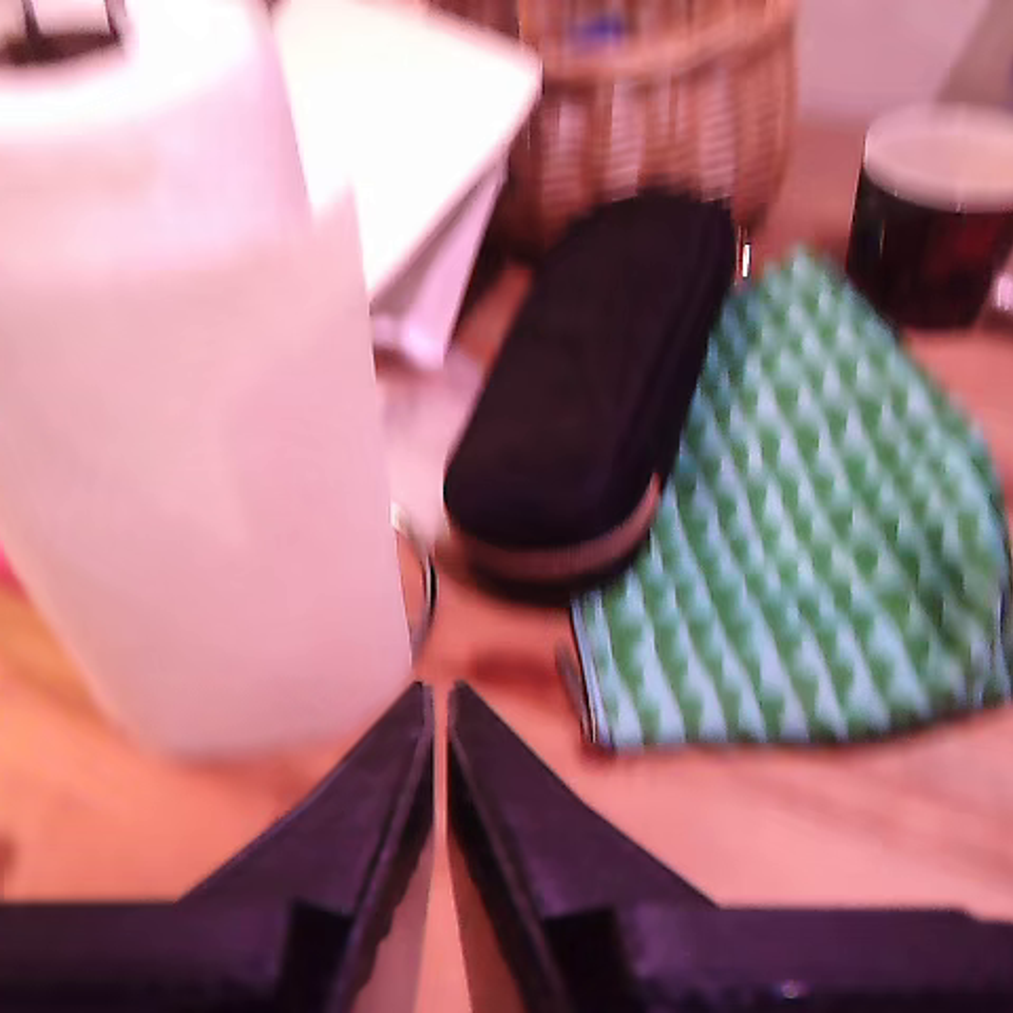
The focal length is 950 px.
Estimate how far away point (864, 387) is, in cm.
37.2
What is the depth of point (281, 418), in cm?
22.0
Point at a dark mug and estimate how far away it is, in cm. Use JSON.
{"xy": [957, 212], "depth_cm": 41.4}
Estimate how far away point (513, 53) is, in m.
0.442
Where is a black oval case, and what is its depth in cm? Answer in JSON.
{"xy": [589, 402], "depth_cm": 36.0}
